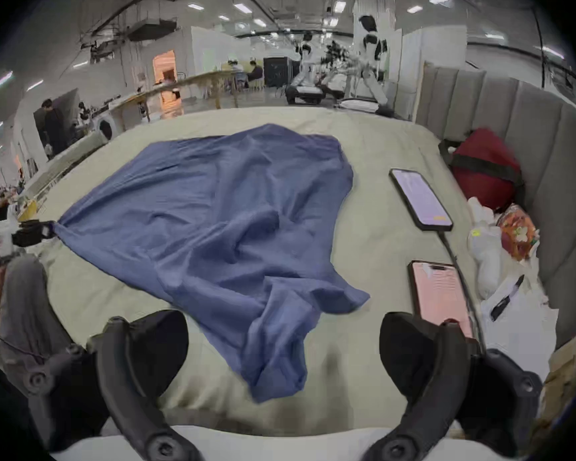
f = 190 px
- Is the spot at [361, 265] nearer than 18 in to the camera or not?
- Yep.
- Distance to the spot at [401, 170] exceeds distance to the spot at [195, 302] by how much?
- Around 7.3 in.
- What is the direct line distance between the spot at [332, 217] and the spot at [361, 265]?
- Around 3.0 in.
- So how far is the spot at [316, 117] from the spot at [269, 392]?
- Around 31.7 in.
